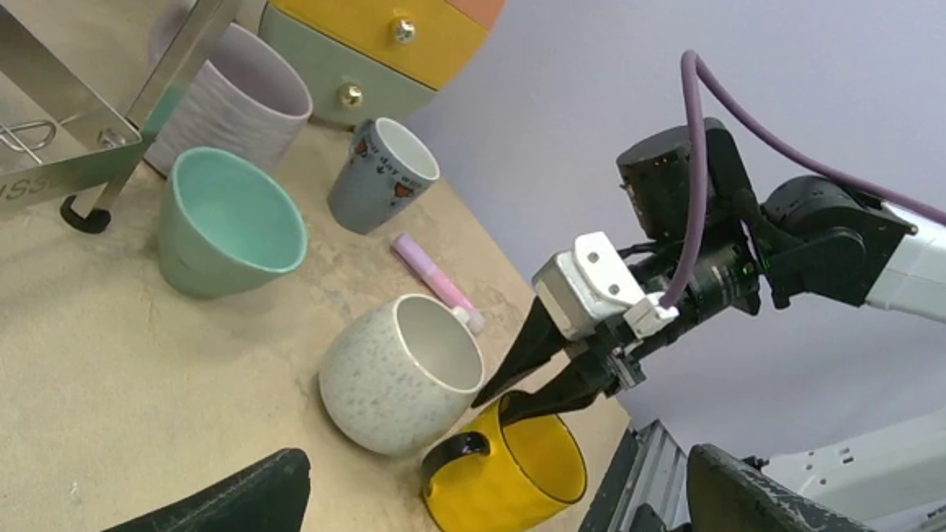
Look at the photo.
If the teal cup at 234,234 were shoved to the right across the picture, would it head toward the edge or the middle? the middle
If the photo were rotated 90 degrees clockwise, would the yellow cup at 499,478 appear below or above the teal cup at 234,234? below
